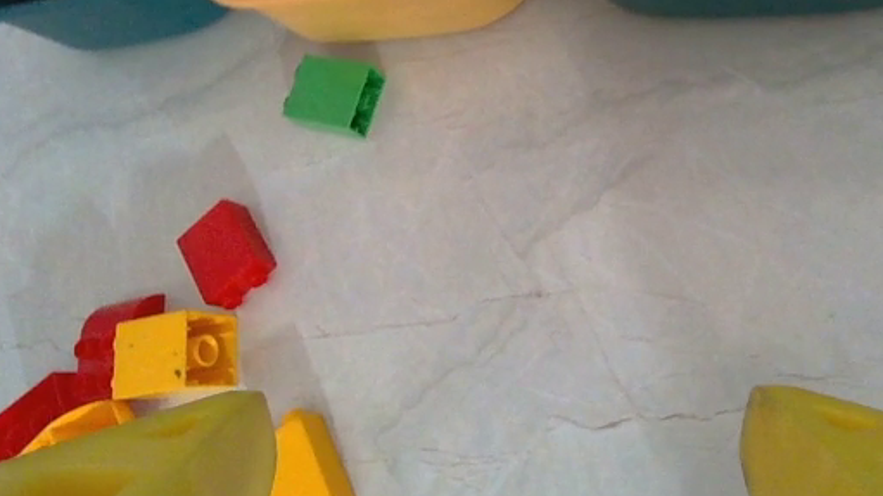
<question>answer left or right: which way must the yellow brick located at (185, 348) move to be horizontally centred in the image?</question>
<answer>right</answer>
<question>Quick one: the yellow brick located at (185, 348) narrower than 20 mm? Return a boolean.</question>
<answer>False</answer>
